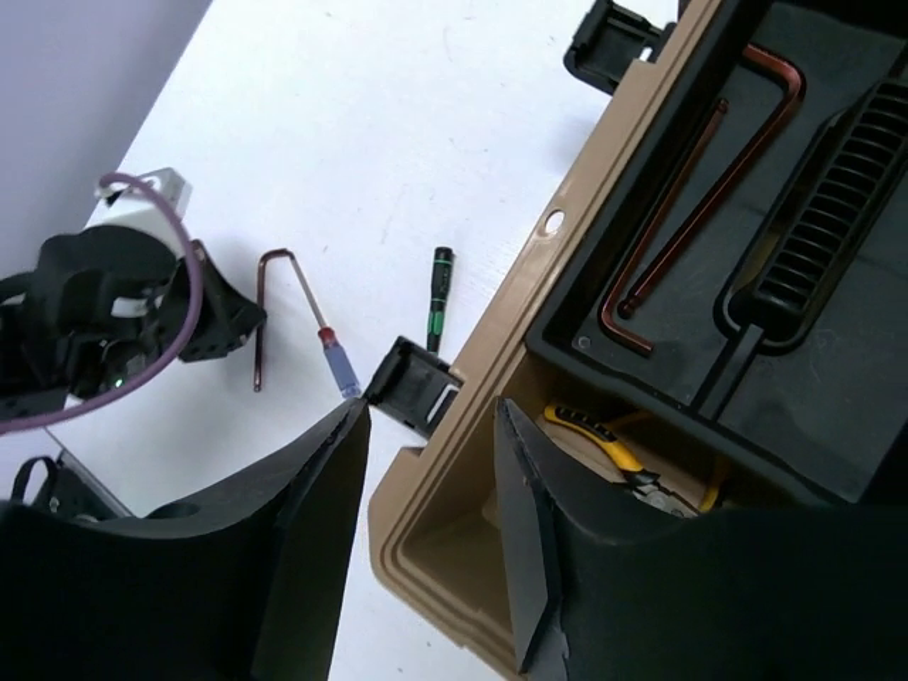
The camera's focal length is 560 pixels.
Prompt: Please identify whether the reddish-brown L-shaped hex key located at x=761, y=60 or the black latch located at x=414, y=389 is closer to the gripper's fingertips.
Response: the black latch

Prompt: The reddish-brown L-shaped hex key won't move. To reach it, does the toolbox located at x=711, y=304 go up or down in the image?
Response: up

Prompt: Against the black latch, is the toolbox located at x=711, y=304 positioned right or left in this shot?
Response: right

